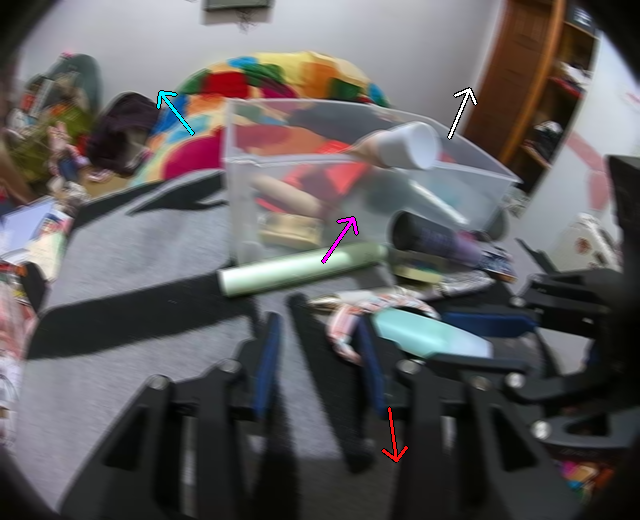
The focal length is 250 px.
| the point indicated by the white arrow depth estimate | 1.604m |
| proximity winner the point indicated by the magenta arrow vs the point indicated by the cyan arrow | The point indicated by the magenta arrow |
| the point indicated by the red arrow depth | 0.081m |
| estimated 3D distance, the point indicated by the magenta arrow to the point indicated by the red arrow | 0.137m |
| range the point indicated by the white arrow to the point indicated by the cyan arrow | 2.576m |
